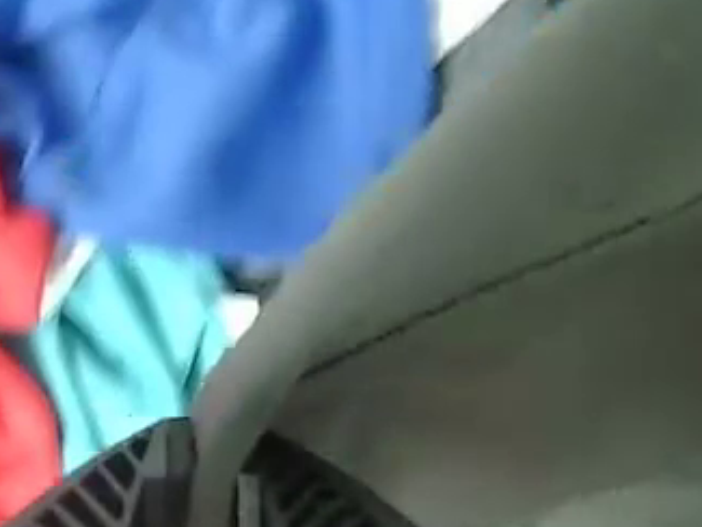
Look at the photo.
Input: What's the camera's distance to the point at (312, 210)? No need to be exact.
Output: 229 mm
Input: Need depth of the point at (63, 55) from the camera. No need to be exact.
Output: 235 mm
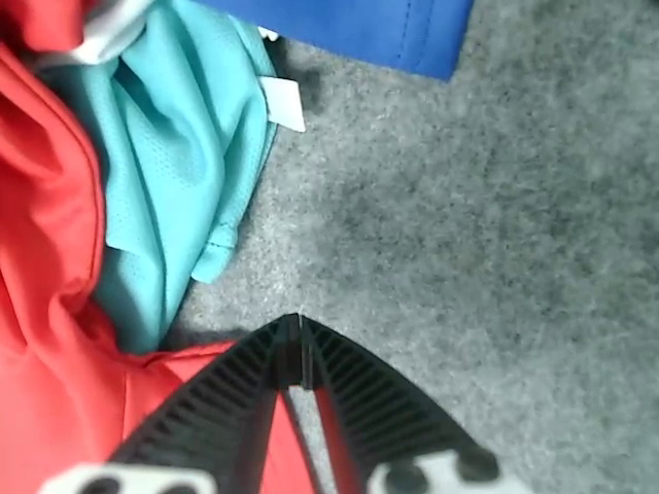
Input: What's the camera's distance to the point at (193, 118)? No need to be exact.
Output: 120 mm
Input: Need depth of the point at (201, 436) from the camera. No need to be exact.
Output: 84 mm
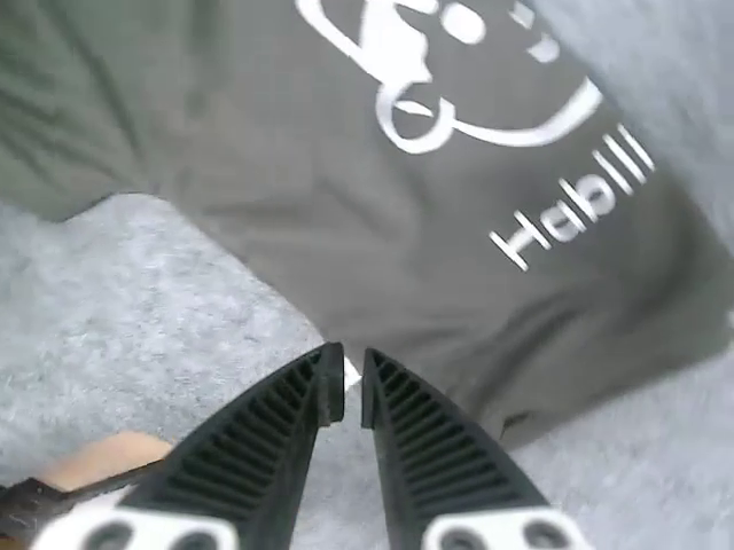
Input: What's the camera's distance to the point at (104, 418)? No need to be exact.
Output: 247 mm
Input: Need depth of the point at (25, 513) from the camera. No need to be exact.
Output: 250 mm
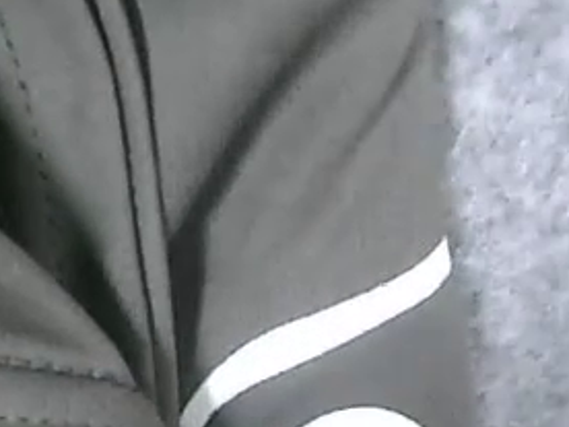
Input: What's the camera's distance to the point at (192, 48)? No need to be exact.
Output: 114 mm
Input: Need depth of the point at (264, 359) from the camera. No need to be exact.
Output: 121 mm
